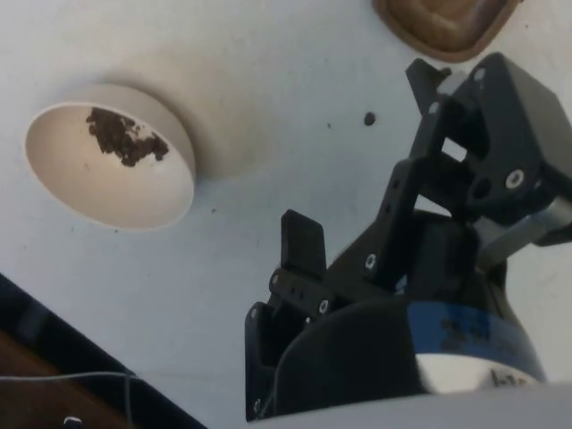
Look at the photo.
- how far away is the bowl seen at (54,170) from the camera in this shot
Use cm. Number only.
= 40.6
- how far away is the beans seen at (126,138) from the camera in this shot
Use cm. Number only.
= 42.5
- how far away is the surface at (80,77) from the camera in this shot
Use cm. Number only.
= 39.3
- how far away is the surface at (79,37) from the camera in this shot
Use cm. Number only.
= 37.0
